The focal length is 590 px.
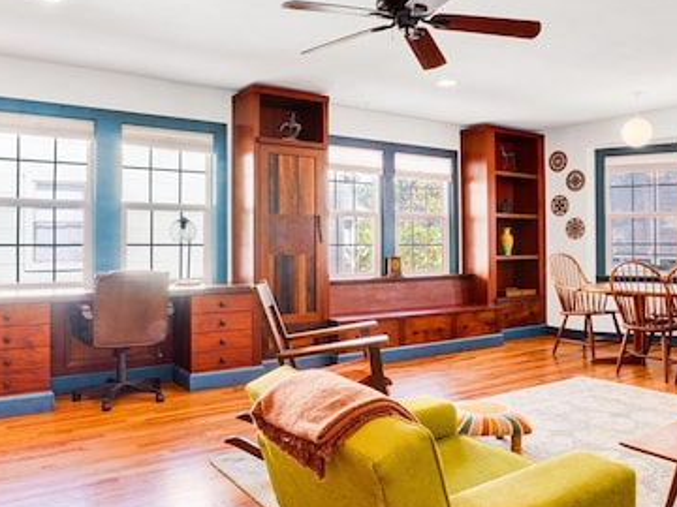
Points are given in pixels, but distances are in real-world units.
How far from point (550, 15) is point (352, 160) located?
3080 millimetres

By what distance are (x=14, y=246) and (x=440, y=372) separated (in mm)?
3687

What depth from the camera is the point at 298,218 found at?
5.50 metres

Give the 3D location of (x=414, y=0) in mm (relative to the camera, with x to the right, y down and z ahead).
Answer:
(371, -1225, 2785)

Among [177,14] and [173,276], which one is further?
[173,276]

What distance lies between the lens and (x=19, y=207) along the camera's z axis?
4.77 m

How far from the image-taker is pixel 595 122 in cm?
689

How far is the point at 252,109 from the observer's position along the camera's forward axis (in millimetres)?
5322

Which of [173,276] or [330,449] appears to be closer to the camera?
[330,449]

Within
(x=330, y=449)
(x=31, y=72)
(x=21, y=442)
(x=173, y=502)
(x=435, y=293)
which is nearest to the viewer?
(x=330, y=449)

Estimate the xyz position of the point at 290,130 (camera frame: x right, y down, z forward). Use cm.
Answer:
(-44, -117, 554)

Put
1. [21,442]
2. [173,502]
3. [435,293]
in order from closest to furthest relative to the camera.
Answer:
[173,502] → [21,442] → [435,293]

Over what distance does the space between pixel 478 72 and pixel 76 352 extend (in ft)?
13.2

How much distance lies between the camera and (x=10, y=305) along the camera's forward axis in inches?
164

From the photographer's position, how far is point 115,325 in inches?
169

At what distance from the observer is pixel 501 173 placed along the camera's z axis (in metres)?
7.10

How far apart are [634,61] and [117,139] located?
170 inches

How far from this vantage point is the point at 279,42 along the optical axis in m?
4.16

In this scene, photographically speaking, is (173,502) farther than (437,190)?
No

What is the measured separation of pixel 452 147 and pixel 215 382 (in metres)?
4.06

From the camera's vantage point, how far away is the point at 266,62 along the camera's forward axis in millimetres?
4669

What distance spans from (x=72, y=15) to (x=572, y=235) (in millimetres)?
5814

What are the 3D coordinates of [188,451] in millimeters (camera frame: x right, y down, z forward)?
(-835, 1112, 3456)
